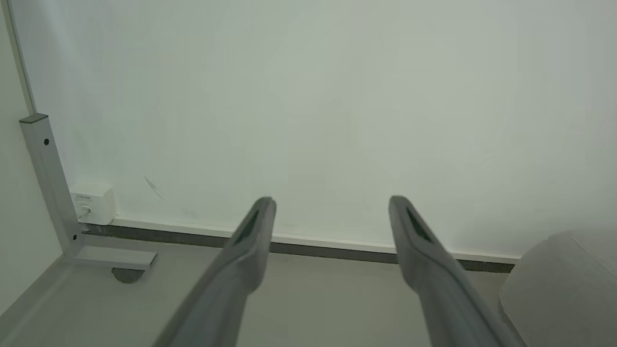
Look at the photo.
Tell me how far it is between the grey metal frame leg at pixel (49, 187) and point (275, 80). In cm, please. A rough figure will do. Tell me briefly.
approx 50 cm
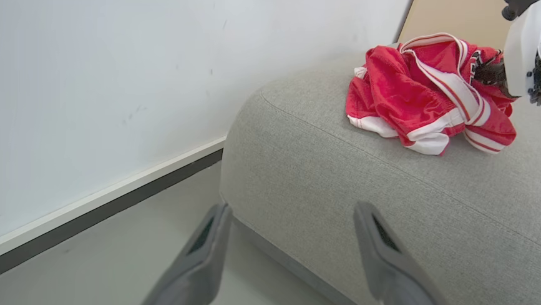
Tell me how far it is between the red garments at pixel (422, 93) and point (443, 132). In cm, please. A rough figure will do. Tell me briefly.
approx 6 cm
